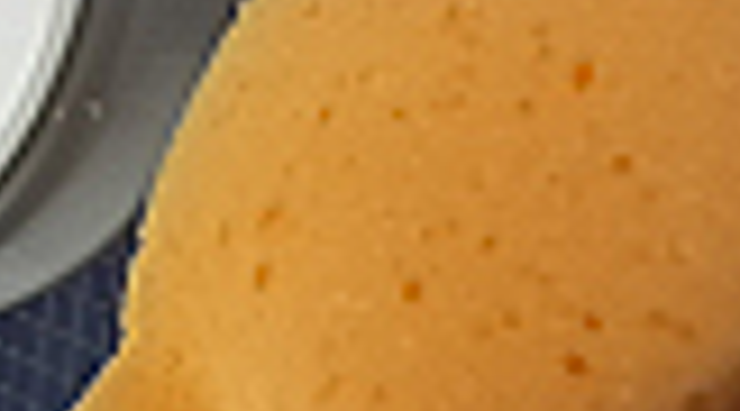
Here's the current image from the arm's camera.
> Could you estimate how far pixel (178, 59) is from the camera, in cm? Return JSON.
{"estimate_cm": 29.1}
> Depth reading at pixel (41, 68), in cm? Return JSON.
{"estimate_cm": 26.3}
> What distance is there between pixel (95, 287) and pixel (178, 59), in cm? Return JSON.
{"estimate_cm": 67.3}
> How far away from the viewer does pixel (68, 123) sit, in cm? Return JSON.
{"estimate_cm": 27.6}
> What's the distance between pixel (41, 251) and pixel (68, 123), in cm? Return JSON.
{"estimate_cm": 7.2}
